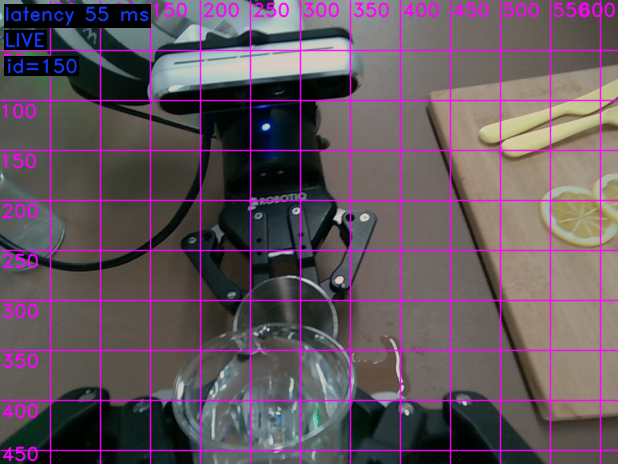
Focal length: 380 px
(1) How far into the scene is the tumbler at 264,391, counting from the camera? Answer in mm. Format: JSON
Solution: {"answer_mm": 121}
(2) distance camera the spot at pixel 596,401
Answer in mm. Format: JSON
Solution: {"answer_mm": 241}
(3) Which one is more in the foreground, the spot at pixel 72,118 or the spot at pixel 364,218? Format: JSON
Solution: {"answer": "spot at pixel 364,218"}
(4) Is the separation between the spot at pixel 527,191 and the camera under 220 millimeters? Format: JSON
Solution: {"answer": false}
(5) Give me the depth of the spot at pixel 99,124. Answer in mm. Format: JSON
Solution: {"answer_mm": 490}
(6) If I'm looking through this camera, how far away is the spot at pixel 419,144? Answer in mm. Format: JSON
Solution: {"answer_mm": 401}
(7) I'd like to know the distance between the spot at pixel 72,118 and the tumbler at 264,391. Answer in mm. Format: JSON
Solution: {"answer_mm": 537}
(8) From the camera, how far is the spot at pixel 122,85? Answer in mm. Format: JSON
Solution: {"answer_mm": 284}
